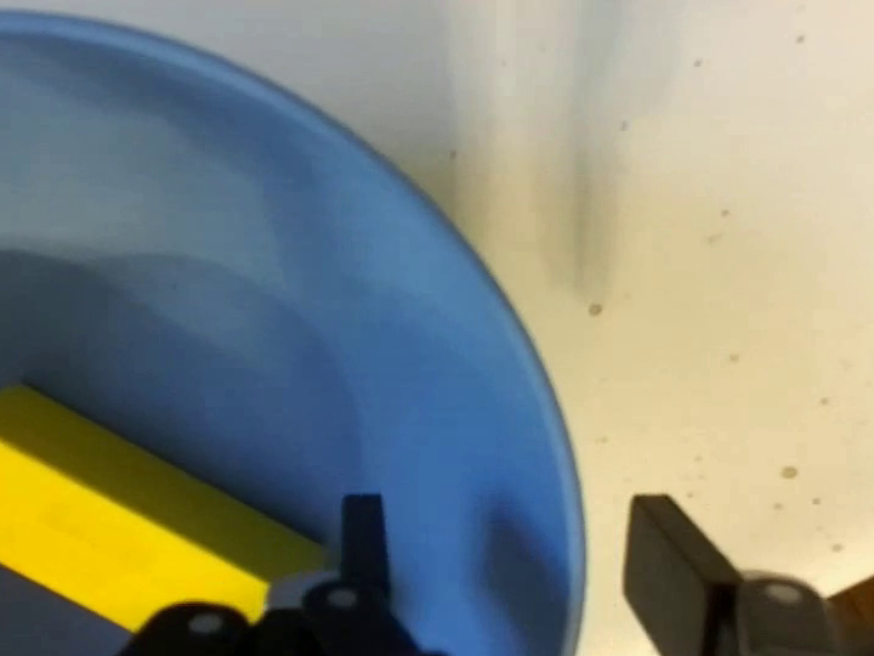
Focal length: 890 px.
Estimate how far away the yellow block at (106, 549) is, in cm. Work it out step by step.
Real size ≈ 3.8 cm
Edge pixels: (78, 604), (156, 457)
Apparent size = √((156 - 78)² + (604 - 457)²) = 166 px
Distance from the camera = focal length × real size / apparent size = 890 × 3.8 / 166 = 20.4 cm
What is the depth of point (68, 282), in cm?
20.0
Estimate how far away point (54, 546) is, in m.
0.198
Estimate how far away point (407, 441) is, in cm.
19.1
